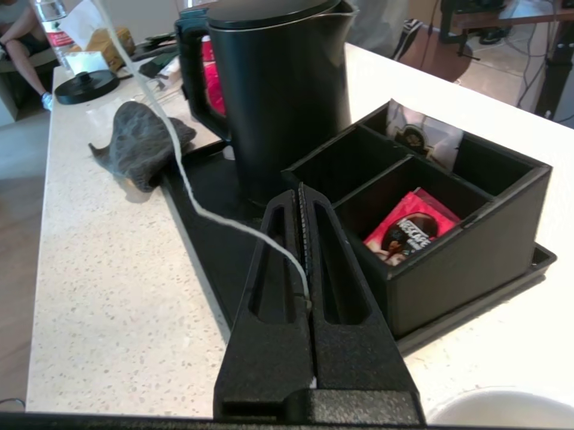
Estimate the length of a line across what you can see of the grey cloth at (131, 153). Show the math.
True span ≈ 10.6 cm
Endpoints: (114, 175), (160, 119)
Span in the image = √((160 - 114)² + (175 - 119)²) = 72 px
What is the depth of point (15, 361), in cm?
139.8
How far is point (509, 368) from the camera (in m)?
0.245
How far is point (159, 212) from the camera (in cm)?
45.1
